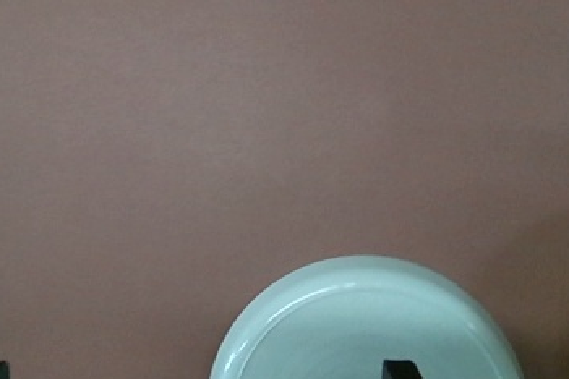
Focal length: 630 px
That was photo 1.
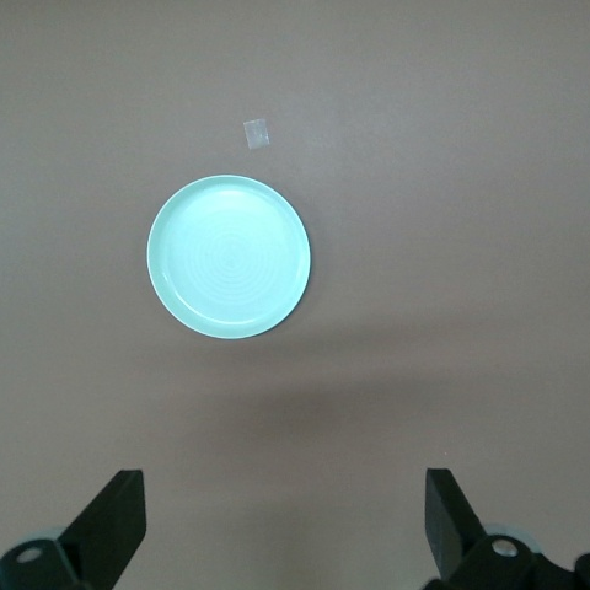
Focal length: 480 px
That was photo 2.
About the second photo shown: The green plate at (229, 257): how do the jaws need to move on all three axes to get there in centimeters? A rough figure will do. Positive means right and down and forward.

[-9, -8, 39]

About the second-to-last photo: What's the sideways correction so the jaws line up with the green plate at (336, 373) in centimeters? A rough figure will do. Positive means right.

6

